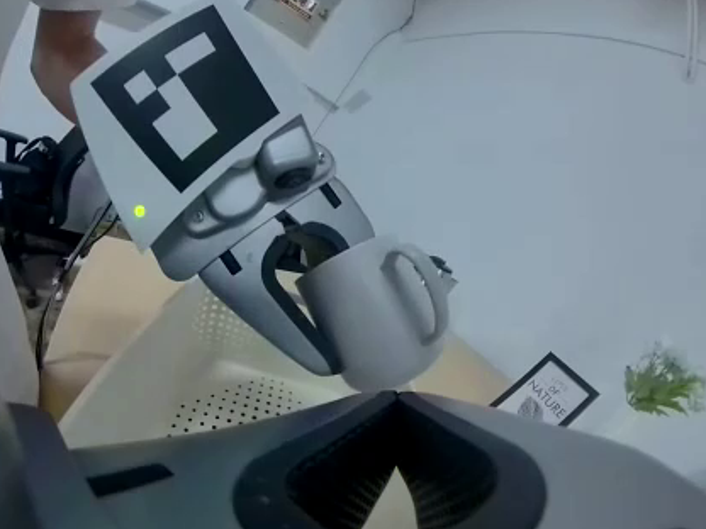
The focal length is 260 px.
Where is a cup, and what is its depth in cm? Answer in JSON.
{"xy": [364, 311], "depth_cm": 14.3}
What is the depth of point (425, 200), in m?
1.142
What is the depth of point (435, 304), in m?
0.143
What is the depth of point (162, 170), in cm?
6.8
